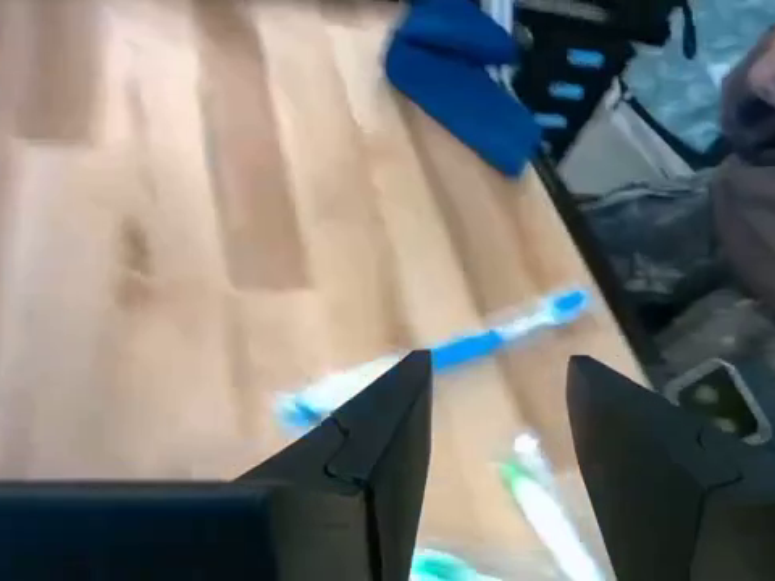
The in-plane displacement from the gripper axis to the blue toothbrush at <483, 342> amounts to 0.5 centimeters right and 6.7 centimeters down.
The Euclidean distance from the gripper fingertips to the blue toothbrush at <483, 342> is 17.8 centimeters.
